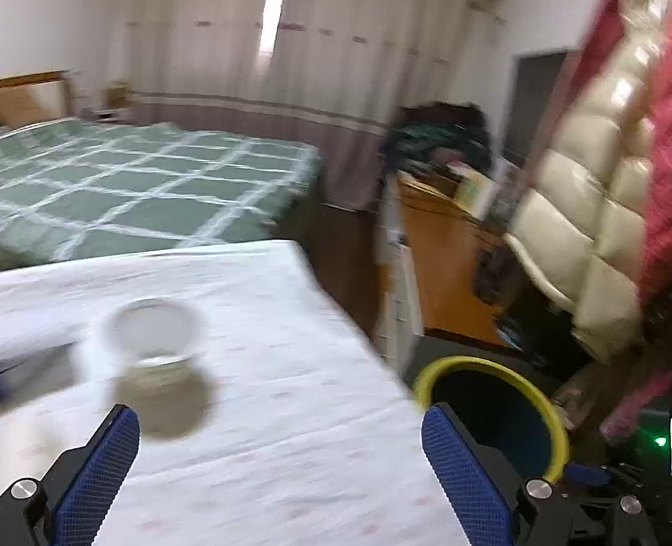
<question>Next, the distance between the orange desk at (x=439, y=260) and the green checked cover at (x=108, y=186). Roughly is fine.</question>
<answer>118 cm</answer>
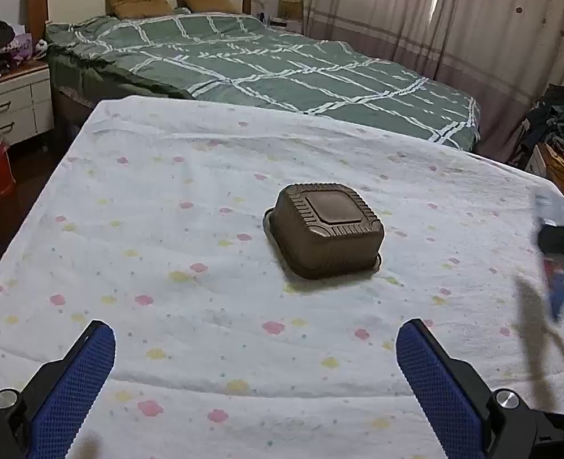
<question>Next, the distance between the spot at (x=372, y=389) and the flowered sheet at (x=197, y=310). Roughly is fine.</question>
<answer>10 cm</answer>
